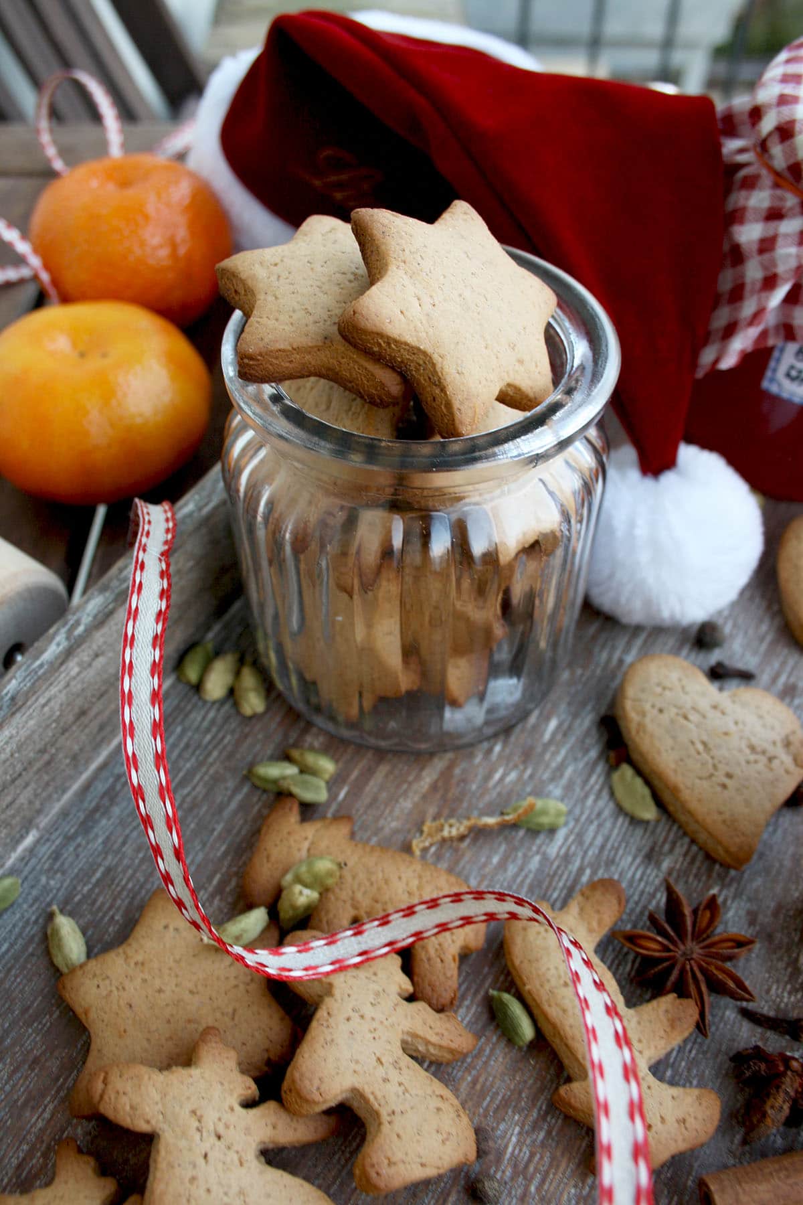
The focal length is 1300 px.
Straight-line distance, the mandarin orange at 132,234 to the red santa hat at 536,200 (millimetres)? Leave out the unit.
154
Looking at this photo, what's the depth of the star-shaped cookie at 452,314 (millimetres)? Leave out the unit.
308
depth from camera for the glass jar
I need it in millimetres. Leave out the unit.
339
